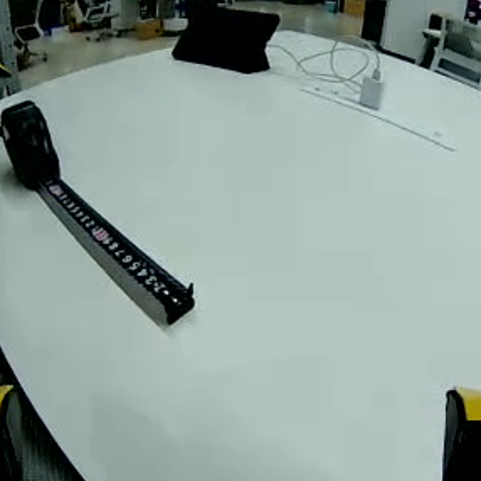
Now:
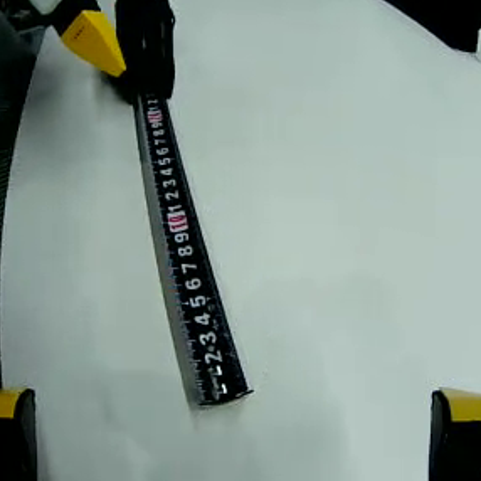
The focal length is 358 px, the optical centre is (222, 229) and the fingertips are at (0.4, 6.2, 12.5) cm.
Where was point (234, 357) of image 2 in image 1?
[173, 280]
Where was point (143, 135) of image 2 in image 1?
[53, 201]
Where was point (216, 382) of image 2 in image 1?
[169, 300]
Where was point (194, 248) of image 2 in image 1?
[118, 242]
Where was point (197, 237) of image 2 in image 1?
[118, 236]
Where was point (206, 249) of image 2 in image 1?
[128, 239]
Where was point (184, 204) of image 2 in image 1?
[100, 224]
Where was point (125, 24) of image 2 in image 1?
[10, 131]
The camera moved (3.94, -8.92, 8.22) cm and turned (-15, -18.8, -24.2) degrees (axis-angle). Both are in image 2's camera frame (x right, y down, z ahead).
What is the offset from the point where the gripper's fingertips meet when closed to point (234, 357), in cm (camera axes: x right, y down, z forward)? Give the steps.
Same point in image 1: (173, 280)
Lens distortion: small
Corrected for the turn = (173, 280) rotated by (15, 18.8, 24.2) degrees = (292, 188)
Parallax in y = 188 - 357 = -169 px
Pixels from centre = 188 - 229 = -41 px
Depth = (focal length · move down - pixels from centre · move ahead) / parallax = (358 · (-8.92) - (-41) · 8.22) / (-169) = (-3193.36 - (-337.02)) / (-169) = -2856.34 / (-169) = 16.9 cm
Right of the camera ≈ 0.6 cm
Down from the camera ≈ 6.3 cm
Offset = (right, down, depth) - fingertips = (0.6, 6.3, 16.9) - (0.4, 6.2, 12.5) = (0.2, 0.1, 4.4) cm
Between the fingers? no
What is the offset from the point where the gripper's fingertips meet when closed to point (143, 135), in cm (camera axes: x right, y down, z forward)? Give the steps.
Same point in image 1: (53, 201)
Lens distortion: too large to triangulate
Estimated depth ≈ 24.8 cm
Right of the camera ≈ -5.7 cm
Down from the camera ≈ -6.8 cm
Offset = (right, down, depth) - fingertips = (-5.7, -6.8, 24.8) - (0.4, 6.2, 12.5) = (-6.1, -13.0, 12.3) cm
Between the fingers? no
